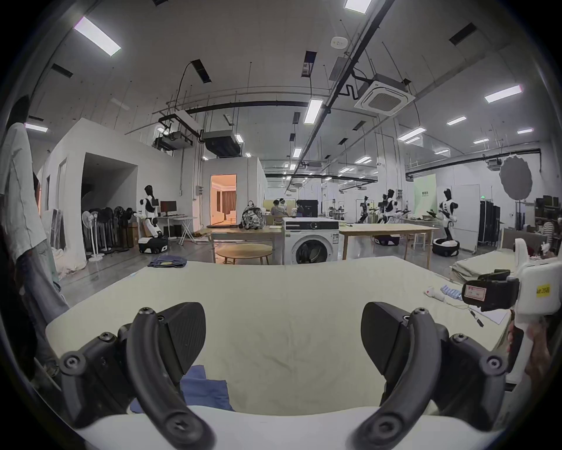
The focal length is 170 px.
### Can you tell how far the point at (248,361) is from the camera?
35.8 centimetres

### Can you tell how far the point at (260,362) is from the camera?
35.9 centimetres

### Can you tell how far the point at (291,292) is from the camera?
78.1 centimetres

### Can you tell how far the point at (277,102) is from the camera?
361.6 centimetres

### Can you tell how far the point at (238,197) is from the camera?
652.0 centimetres

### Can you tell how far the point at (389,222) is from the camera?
408.7 centimetres

